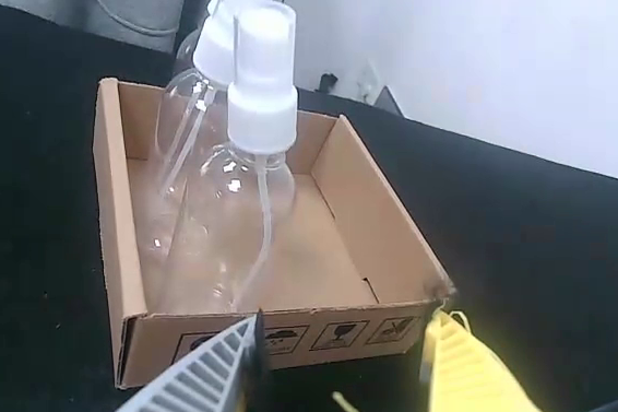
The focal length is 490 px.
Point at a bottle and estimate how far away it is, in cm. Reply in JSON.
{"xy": [240, 196], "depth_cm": 18.5}
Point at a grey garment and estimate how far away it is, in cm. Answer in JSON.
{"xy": [138, 12], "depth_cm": 52.4}
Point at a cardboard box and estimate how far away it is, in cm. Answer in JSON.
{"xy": [359, 278], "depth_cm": 30.9}
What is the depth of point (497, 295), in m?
0.355
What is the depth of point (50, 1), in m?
0.482
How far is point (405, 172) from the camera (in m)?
0.429
